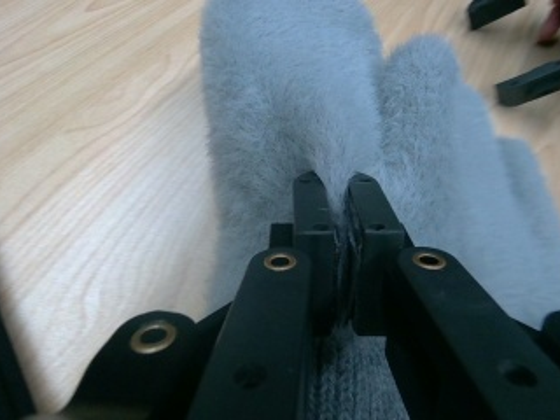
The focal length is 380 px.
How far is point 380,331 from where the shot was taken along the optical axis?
0.287ft

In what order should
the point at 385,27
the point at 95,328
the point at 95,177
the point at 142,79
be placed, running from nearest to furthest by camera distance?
the point at 95,328 < the point at 95,177 < the point at 142,79 < the point at 385,27

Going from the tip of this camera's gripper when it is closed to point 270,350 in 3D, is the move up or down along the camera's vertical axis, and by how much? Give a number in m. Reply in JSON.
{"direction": "down", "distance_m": 0.018}

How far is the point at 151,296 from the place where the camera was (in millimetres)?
178

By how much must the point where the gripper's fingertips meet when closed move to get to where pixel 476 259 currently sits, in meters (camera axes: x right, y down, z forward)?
(0.078, 0.022, 0.067)

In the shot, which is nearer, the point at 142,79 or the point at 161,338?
the point at 161,338

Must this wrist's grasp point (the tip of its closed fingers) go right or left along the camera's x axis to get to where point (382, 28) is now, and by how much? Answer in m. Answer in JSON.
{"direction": "right", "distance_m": 0.059}

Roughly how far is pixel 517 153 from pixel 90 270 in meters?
0.24

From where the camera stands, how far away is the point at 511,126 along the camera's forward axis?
0.832ft

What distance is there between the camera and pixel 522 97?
24.3 cm

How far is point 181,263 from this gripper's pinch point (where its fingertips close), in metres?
0.10

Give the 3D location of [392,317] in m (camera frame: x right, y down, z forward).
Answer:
(0.024, 0.023, 0.078)

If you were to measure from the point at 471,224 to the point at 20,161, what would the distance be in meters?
0.23

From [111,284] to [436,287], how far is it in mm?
155

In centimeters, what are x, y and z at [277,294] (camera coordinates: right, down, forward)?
(0.0, 1.5, 6.7)

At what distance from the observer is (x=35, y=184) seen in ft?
0.64

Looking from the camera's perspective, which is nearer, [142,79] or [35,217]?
[35,217]

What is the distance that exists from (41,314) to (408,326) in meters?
0.16

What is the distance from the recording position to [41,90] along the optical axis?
219mm

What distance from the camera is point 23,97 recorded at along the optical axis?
215 millimetres

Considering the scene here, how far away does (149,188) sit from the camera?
0.657 feet

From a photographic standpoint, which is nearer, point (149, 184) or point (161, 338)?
point (161, 338)

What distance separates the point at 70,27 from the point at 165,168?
0.12 metres

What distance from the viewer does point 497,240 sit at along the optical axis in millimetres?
186

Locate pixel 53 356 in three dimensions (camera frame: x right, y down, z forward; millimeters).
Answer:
(-94, 61, 164)

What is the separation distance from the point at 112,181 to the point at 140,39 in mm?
102

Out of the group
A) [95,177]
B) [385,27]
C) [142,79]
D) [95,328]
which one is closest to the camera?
[95,328]
